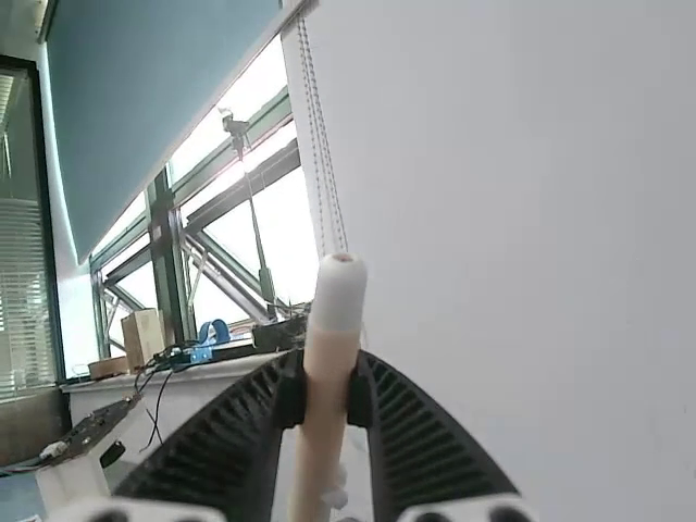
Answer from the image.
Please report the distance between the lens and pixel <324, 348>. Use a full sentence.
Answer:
Pixel <324, 348> appears at a camera distance of 121 mm.
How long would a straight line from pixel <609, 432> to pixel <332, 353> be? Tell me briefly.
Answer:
Straight-line distance, pixel <609, 432> to pixel <332, 353>: 439 mm.
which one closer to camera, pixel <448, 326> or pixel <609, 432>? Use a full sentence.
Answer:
Out of pixel <448, 326> and pixel <609, 432>, closest to the camera is pixel <609, 432>.
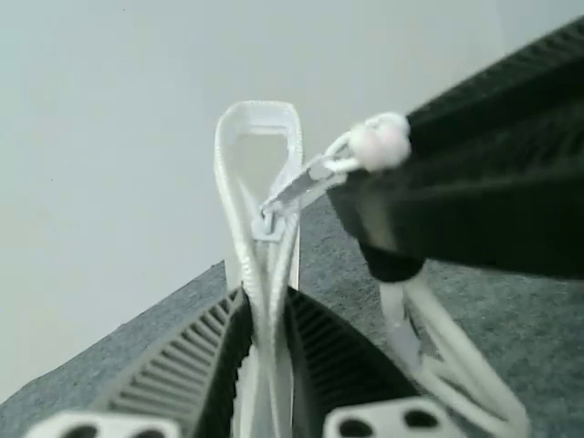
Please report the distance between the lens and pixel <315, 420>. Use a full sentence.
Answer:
Pixel <315, 420> appears at a camera distance of 76 mm.
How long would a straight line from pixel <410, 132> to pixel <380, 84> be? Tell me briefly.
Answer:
Straight-line distance, pixel <410, 132> to pixel <380, 84>: 443 mm.
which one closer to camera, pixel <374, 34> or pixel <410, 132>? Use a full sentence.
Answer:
Out of pixel <374, 34> and pixel <410, 132>, closest to the camera is pixel <410, 132>.
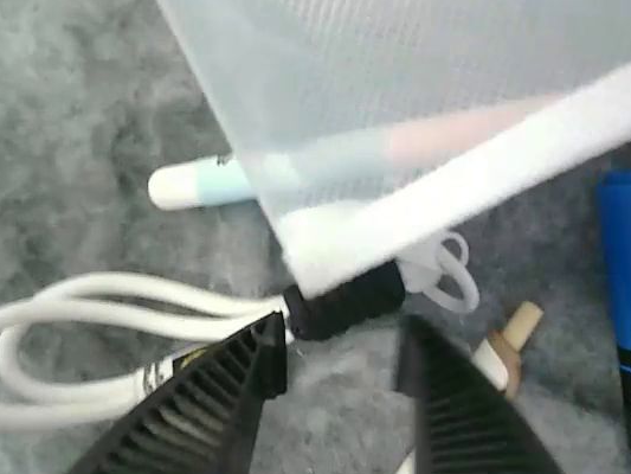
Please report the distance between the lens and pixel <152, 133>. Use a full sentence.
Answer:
Pixel <152, 133> appears at a camera distance of 153 mm.
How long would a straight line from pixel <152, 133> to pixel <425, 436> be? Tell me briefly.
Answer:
Straight-line distance, pixel <152, 133> to pixel <425, 436>: 110 mm.
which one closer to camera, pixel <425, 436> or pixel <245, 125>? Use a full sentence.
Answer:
Out of pixel <425, 436> and pixel <245, 125>, closest to the camera is pixel <425, 436>.
